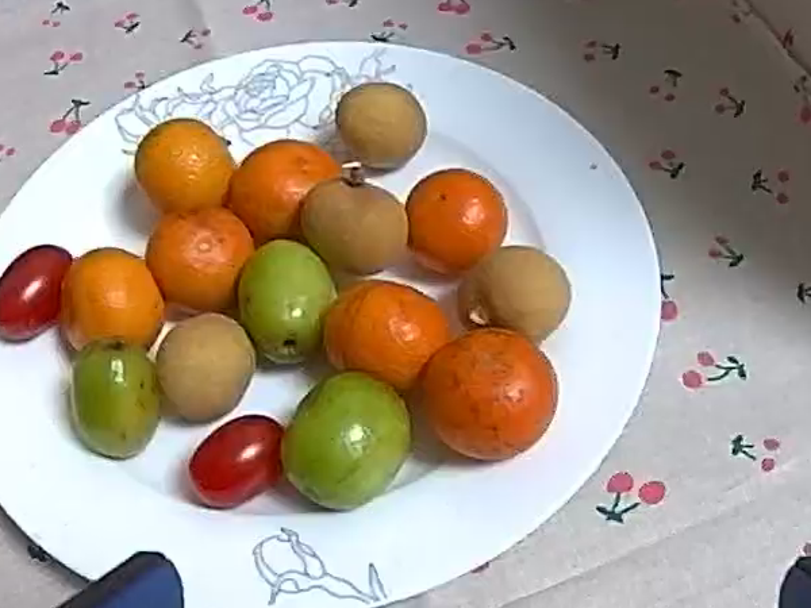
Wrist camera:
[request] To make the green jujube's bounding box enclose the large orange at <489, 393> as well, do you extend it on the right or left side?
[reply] Right
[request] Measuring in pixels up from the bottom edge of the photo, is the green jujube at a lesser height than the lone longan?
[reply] Yes
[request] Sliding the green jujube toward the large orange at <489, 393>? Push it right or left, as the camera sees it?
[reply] Right
